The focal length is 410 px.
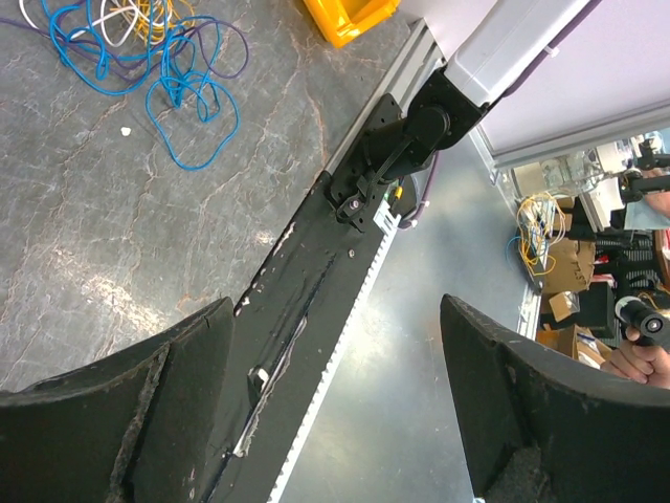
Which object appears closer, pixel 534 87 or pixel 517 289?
pixel 534 87

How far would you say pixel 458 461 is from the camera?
55.2 centimetres

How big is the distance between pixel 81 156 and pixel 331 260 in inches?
9.38

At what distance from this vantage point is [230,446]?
0.322m

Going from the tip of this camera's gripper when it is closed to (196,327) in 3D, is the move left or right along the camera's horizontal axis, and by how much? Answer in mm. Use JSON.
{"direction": "left", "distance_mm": 38}

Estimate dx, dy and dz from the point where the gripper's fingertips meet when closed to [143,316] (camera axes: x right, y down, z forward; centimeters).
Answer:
(-13.8, 2.6, 14.0)

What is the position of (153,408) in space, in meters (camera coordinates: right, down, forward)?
(-0.039, 0.033, 0.085)

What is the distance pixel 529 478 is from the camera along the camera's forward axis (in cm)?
8.0

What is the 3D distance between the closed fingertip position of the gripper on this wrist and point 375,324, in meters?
0.328

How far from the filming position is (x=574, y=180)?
2.511 feet

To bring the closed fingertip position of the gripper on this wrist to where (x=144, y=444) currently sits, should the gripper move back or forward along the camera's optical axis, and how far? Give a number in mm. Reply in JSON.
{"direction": "back", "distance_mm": 67}

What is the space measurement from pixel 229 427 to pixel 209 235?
15.4 centimetres

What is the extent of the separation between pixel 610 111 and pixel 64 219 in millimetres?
758

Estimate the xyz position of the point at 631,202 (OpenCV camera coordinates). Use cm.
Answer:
(91.7, -15.7, 128.4)

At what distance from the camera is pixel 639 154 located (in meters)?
1.124

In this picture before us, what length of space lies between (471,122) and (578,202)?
1431 millimetres

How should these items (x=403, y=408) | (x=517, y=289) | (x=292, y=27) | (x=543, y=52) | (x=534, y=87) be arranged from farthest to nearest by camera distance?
(x=517, y=289) > (x=534, y=87) > (x=403, y=408) > (x=292, y=27) > (x=543, y=52)

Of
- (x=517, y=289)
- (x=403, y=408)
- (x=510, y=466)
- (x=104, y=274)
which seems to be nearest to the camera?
(x=510, y=466)

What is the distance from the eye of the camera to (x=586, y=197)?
48.55 inches

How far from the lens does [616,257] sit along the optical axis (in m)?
3.381

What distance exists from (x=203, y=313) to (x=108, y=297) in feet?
0.615

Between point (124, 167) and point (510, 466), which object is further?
point (124, 167)

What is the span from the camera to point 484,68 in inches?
13.84

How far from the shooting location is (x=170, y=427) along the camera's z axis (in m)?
0.094

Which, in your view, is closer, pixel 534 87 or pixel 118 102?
pixel 118 102

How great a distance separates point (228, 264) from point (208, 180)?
0.072 m

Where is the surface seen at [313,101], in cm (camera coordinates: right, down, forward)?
(-3.0, -16.4, 44.5)
